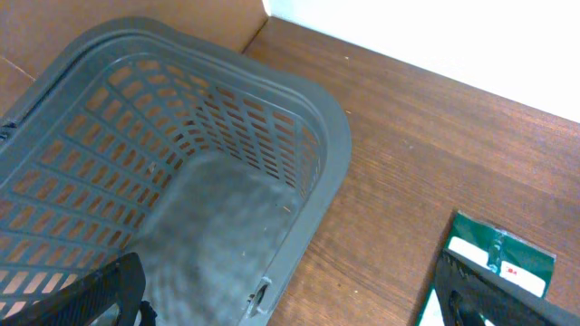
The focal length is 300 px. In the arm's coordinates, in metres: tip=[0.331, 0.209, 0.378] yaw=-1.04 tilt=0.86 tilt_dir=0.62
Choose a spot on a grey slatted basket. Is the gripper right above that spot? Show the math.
Grey slatted basket: at (327, 136)
Spot straight below the gripper: (316, 284)
Error right in the image ~ 0.018 m
Error up in the image ~ 0.100 m
Image right, in the arm's axes = (cos(yaw), sin(yaw)) = (cos(-1.04), sin(-1.04)) = (0.506, -0.862)
Image up, in the arm's axes = (-sin(yaw), cos(yaw)) = (0.862, 0.506)
Move = error right * image right + error up * image up = 0.018 * (0.506, -0.862) + 0.100 * (0.862, 0.506) = (0.095, 0.035) m
Goal = tip + move = (0.331, 0.209) + (0.095, 0.035) = (0.426, 0.244) m
Length of the move = sqrt(0.095**2 + 0.035**2) = 0.101 m
Lined up (within 0.02 m)? 0.101 >= 0.02, so no
